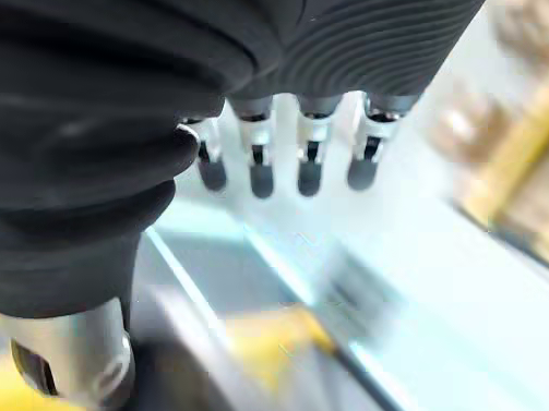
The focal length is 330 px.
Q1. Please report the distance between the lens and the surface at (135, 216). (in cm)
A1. ~7.4 cm.

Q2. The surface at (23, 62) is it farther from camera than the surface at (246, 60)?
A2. No.

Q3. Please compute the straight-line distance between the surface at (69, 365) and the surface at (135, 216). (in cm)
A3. ~4.3 cm.

